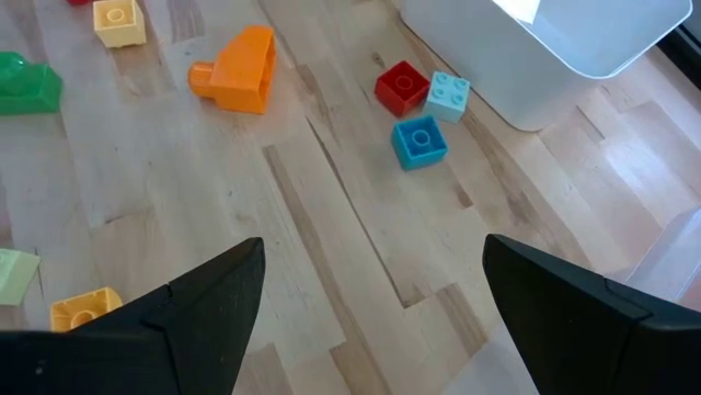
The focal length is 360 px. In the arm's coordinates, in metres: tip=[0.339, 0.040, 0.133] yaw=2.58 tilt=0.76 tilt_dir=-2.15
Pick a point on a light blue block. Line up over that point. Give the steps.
Light blue block: at (446, 100)
Spot straight below the gripper: (360, 305)
Error right in the image ≈ 0.070 m
Error up in the image ≈ 0.156 m
Image right, in the arm's axes = (cos(yaw), sin(yaw)) = (cos(2.58), sin(2.58)) = (-0.846, 0.533)
Image up, in the arm's axes = (-sin(yaw), cos(yaw)) = (-0.533, -0.846)
Move = error right * image right + error up * image up = 0.070 * (-0.846, 0.533) + 0.156 * (-0.533, -0.846) = (-0.142, -0.095) m
Goal = tip + move = (0.339, 0.040) + (-0.142, -0.095) = (0.197, -0.055) m
Length of the move = sqrt((-0.142)^2 + (-0.095)^2) = 0.171 m
Already lined up (within 0.02 m)? 0.171 >= 0.02, so no
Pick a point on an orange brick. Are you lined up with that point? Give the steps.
Orange brick: at (232, 80)
Spot straight below the gripper: (360, 305)
Error right in the image ≈ -0.096 m
Error up in the image ≈ 0.156 m
Image right, in the arm's axes = (cos(yaw), sin(yaw)) = (cos(2.58), sin(2.58)) = (-0.846, 0.533)
Image up, in the arm's axes = (-sin(yaw), cos(yaw)) = (-0.533, -0.846)
Move = error right * image right + error up * image up = -0.096 * (-0.846, 0.533) + 0.156 * (-0.533, -0.846) = (-0.002, -0.183) m
Goal = tip + move = (0.339, 0.040) + (-0.002, -0.183) = (0.337, -0.143) m
Length of the move = sqrt((-0.002)^2 + (-0.183)^2) = 0.183 m
Lined up (within 0.02 m)? 0.183 >= 0.02, so no
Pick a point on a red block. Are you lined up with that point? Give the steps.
Red block: at (402, 86)
Spot straight below the gripper: (360, 305)
Error right in the image ≈ 0.036 m
Error up in the image ≈ 0.172 m
Image right, in the arm's axes = (cos(yaw), sin(yaw)) = (cos(2.58), sin(2.58)) = (-0.846, 0.533)
Image up, in the arm's axes = (-sin(yaw), cos(yaw)) = (-0.533, -0.846)
Move = error right * image right + error up * image up = 0.036 * (-0.846, 0.533) + 0.172 * (-0.533, -0.846) = (-0.122, -0.126) m
Goal = tip + move = (0.339, 0.040) + (-0.122, -0.126) = (0.217, -0.086) m
Length of the move = sqrt((-0.122)^2 + (-0.126)^2) = 0.175 m
Lined up (within 0.02 m)? 0.175 >= 0.02, so no
